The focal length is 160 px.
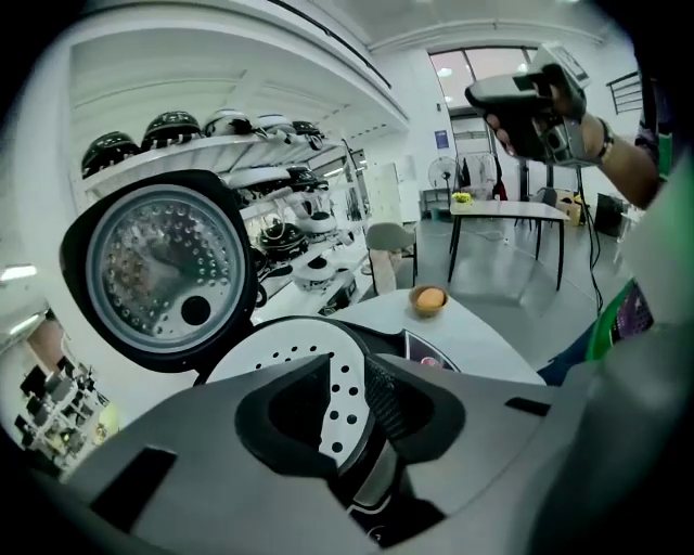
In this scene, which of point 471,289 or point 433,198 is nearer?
point 471,289

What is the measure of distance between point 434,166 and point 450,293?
3604 millimetres

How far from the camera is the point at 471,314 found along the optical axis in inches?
16.30

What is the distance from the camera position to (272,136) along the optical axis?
767 millimetres

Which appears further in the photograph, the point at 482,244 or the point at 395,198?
the point at 395,198

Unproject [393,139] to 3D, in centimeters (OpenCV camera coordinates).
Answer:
(123.0, -371.5, 355.7)

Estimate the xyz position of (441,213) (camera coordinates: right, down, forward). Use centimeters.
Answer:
(239.5, -162.8, 366.4)

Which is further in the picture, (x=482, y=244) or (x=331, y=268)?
(x=482, y=244)

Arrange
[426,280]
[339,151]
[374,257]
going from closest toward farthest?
[374,257] → [426,280] → [339,151]

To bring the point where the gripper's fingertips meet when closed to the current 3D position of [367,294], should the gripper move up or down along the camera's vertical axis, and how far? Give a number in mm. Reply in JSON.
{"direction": "down", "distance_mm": 158}

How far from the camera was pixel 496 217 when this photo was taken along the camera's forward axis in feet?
3.622

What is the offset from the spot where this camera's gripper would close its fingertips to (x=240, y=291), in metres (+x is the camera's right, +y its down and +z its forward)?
(-0.195, -0.029, 0.146)

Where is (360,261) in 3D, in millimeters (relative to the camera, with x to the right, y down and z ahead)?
(147, -170, 1801)

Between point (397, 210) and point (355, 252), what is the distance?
2909 millimetres

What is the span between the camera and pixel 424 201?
12.997 ft

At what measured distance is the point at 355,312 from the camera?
54.8 centimetres

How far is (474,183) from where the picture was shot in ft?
10.046

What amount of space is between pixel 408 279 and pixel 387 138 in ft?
13.748

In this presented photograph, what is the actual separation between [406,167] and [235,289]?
16.034 feet

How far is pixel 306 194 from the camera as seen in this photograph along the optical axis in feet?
3.584

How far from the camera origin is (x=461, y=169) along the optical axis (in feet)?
10.099

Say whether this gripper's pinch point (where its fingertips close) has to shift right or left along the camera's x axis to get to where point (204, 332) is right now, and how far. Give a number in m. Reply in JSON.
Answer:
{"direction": "left", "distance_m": 0.233}

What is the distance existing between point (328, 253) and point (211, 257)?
2069mm

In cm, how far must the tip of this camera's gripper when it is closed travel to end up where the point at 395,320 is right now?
40.3

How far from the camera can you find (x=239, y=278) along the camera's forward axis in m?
0.255

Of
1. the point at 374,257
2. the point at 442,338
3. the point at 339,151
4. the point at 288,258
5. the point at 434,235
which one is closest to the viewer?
the point at 442,338

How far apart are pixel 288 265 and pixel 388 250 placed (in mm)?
933
